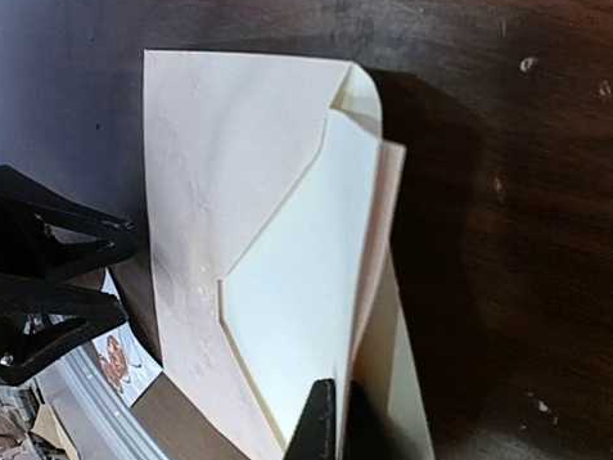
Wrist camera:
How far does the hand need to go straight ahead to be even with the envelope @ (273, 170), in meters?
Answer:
Roughly 0.047 meters.
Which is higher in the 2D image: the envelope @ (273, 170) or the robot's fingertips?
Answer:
The envelope @ (273, 170).
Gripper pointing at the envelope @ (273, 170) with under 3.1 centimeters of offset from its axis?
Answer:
no
